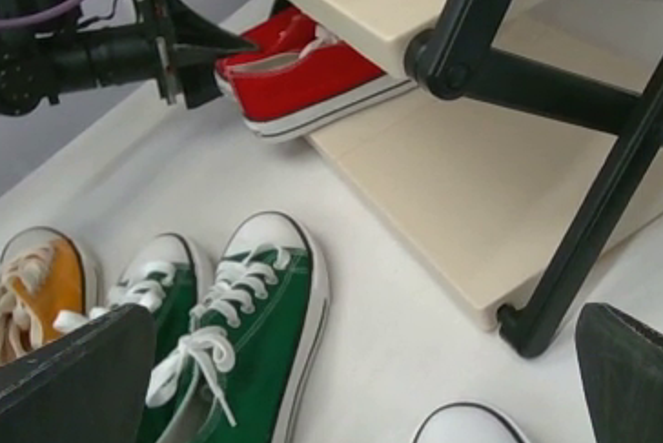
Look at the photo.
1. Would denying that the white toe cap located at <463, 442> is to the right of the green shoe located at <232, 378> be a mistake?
yes
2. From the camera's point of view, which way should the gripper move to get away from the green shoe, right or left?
right
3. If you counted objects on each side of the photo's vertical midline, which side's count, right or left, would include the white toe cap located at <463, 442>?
right
